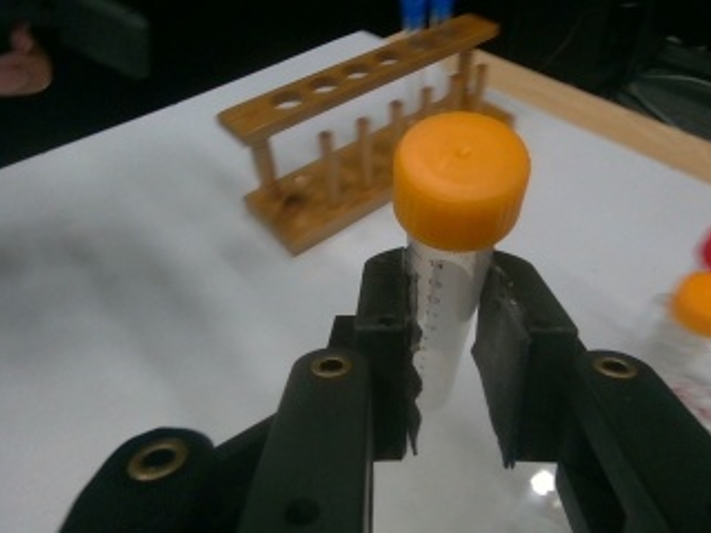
[request] How far from the camera would you say the orange-capped tube at pixel (449, 267) is? Use centimeters.
[reply] About 7.9 cm
[request] Is it the case that the point at (418, 236) lies farther from the camera than the point at (634, 196)? (Y/N)
[reply] N
[request] Depth to the point at (145, 256), please. Use centimeters.
[reply] About 35.7 cm
